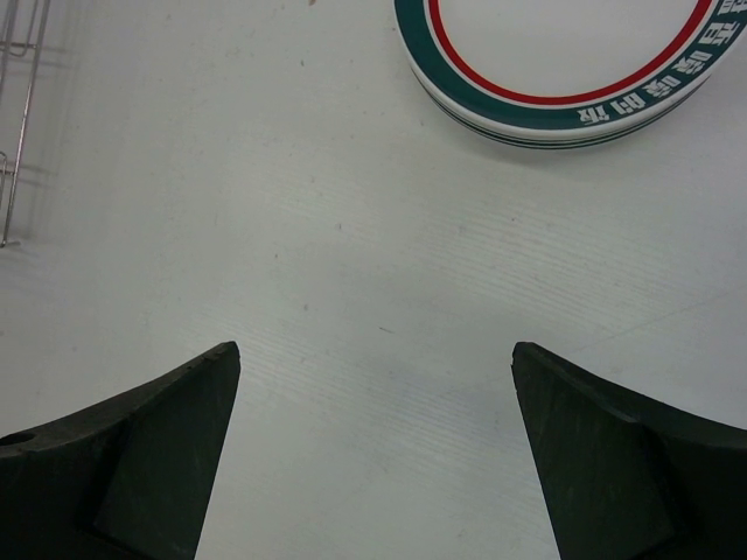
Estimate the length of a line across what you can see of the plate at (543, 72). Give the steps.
True size ≈ 15.3 cm
Edges: (414, 73), (711, 73)
Size in the image = 711 - 414 = 297 px
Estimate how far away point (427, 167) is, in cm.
31.8
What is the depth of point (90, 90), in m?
0.40
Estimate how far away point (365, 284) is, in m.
0.33
